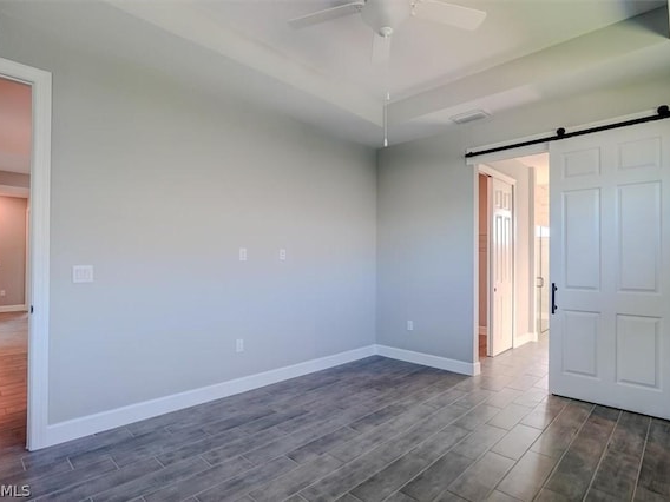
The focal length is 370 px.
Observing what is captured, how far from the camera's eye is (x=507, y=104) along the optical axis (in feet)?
12.2

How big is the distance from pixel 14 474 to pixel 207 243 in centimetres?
201

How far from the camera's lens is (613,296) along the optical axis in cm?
338

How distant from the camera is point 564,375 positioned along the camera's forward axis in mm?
3643

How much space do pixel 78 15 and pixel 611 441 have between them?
4677 millimetres

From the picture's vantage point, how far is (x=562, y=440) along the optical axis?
2773 millimetres

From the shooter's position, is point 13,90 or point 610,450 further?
point 13,90

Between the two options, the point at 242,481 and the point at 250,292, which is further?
the point at 250,292

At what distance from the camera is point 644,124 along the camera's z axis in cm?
322

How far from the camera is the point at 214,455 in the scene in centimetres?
247

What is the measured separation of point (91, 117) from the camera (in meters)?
2.75

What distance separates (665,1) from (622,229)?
1690 millimetres

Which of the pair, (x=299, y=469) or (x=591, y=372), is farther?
(x=591, y=372)

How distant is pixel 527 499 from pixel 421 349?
2650 millimetres

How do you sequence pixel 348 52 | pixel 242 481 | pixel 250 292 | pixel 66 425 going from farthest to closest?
pixel 250 292 > pixel 348 52 > pixel 66 425 > pixel 242 481

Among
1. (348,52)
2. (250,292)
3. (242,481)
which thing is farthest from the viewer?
(250,292)

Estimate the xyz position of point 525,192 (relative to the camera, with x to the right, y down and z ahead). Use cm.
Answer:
(306, -94, 612)

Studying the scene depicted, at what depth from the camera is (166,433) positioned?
2.77 metres

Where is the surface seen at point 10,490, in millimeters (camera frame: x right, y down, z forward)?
(-1815, 1339, 2031)

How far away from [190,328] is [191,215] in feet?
3.32

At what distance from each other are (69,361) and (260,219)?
2006 millimetres

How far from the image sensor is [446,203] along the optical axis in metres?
4.52

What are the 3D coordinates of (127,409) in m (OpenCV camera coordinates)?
(-1.64, 1.25, 2.90)
